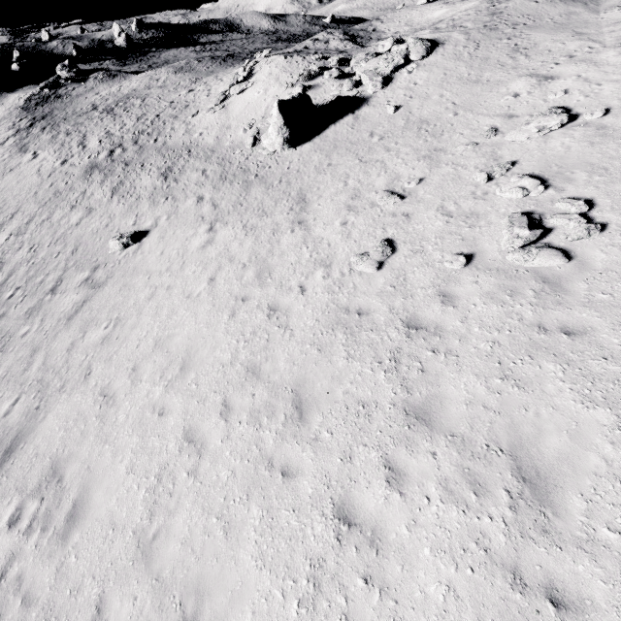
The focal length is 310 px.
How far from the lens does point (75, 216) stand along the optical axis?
777 inches

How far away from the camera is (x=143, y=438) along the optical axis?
8039 mm

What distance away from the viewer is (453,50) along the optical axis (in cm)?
1720

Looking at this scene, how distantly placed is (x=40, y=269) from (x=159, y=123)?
53.7 feet

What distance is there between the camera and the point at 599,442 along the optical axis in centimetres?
463

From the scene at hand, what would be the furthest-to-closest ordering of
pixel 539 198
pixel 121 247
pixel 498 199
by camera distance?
pixel 121 247
pixel 498 199
pixel 539 198

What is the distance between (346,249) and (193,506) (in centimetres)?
796

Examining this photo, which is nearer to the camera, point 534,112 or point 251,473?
point 251,473

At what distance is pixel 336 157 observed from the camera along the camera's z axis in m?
15.0

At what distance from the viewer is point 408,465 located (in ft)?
17.7

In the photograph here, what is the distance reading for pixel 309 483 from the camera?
19.1 ft

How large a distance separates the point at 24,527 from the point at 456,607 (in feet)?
31.3

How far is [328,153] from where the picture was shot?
15.6 m

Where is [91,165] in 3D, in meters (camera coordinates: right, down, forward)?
(-16.89, -11.20, 23.97)

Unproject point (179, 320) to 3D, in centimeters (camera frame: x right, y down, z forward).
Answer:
(-458, 36, 1090)

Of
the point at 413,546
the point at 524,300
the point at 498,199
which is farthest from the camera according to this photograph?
the point at 498,199

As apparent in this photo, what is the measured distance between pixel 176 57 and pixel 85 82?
2937cm

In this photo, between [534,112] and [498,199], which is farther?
[534,112]

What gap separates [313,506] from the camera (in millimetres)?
5551

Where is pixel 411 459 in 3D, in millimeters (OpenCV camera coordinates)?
(1781, 2616, 5453)

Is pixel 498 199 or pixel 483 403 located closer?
pixel 483 403

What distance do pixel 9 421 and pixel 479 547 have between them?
13736mm

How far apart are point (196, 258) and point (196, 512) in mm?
9882
